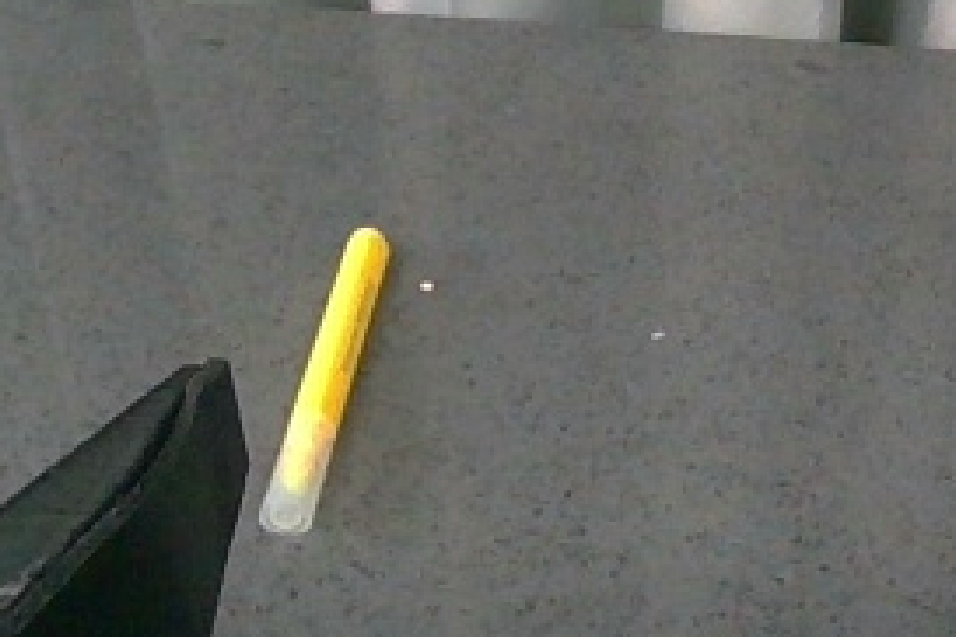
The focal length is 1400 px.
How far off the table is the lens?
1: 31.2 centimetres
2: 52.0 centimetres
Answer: 1
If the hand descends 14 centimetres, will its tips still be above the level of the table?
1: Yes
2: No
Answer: 1
